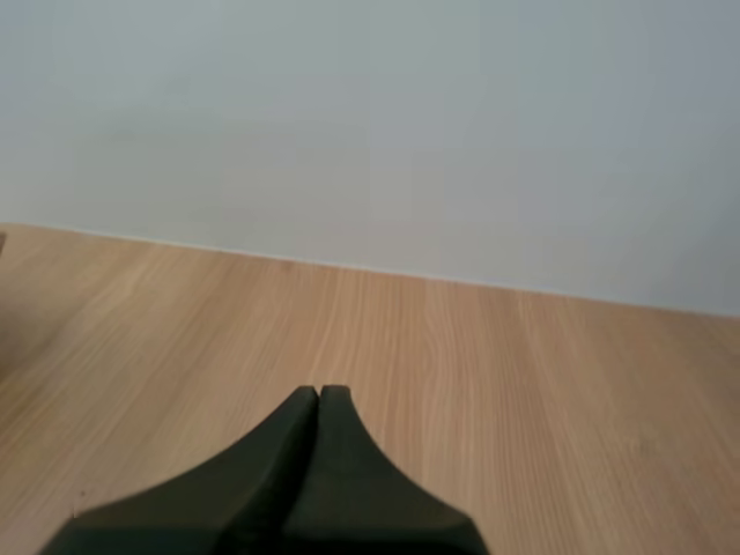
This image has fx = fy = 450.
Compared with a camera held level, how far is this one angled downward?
34°

